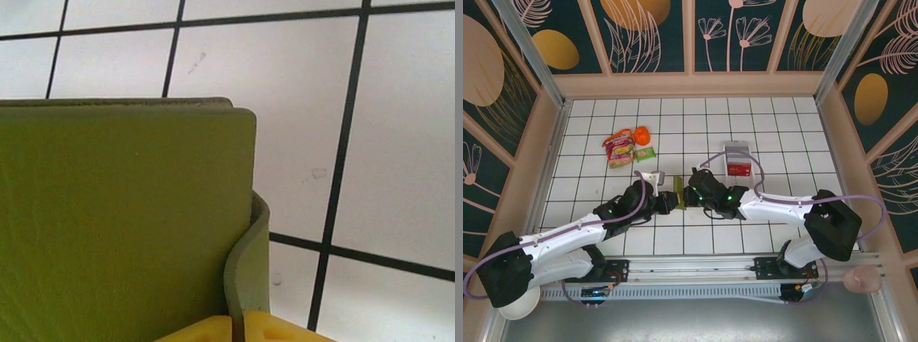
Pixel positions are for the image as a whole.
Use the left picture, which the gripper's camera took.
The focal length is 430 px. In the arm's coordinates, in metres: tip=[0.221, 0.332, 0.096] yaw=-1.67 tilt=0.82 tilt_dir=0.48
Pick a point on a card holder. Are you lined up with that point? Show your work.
Card holder: at (57, 230)
Spot straight below the gripper: (347, 304)
Offset right in the image: about -0.010 m
Offset up in the image: about 0.021 m
Image right, in the arm's axes = (cos(yaw), sin(yaw)) = (cos(-1.67), sin(-1.67)) = (-0.099, -0.995)
Image up, in the arm's axes = (-sin(yaw), cos(yaw)) = (0.995, -0.099)
Move = offset right * image right + offset up * image up = -0.010 * (-0.099, -0.995) + 0.021 * (0.995, -0.099) = (0.022, 0.008) m
New position = tip + move = (0.221, 0.332) + (0.022, 0.008) = (0.243, 0.340) m
Length of the move = sqrt(0.022^2 + 0.008^2) = 0.023 m
Lined up (within 0.02 m)? 0.023 >= 0.02, so no
